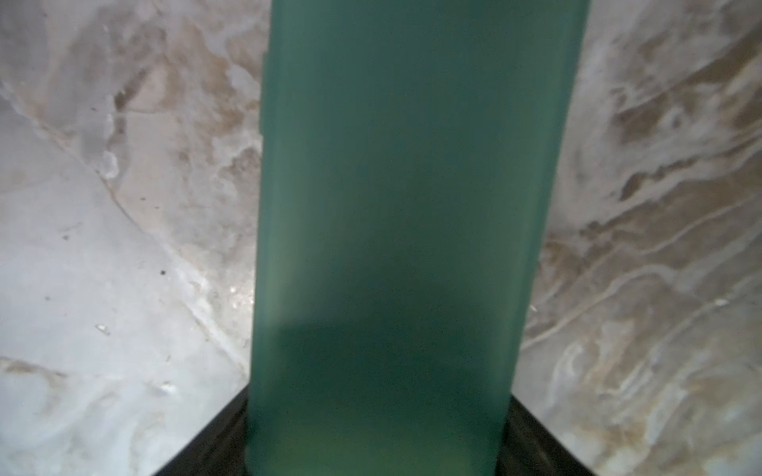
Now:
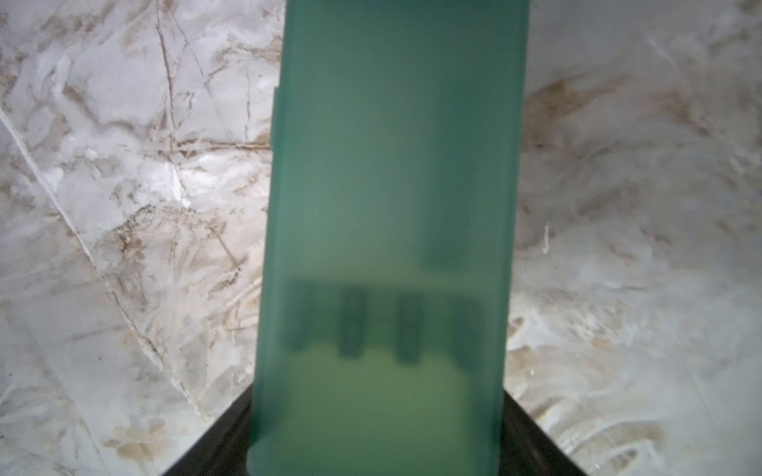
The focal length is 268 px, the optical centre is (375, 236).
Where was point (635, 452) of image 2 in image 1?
out of view
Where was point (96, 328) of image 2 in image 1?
out of view
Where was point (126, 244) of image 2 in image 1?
out of view
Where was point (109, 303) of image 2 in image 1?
out of view
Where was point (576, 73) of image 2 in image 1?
out of view
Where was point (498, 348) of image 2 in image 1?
moved
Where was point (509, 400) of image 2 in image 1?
on the gripper
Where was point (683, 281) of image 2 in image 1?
out of view
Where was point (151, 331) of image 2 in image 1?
out of view
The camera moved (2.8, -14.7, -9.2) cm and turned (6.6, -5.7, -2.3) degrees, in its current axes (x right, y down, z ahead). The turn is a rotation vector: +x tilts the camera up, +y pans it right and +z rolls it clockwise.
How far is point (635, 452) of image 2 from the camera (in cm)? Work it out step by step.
Match in image 1: out of view, so can't triangulate
Estimated depth ≈ 15.6 cm
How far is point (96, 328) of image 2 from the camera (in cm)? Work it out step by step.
Match in image 1: out of view, so can't triangulate
Estimated depth ≈ 20.8 cm
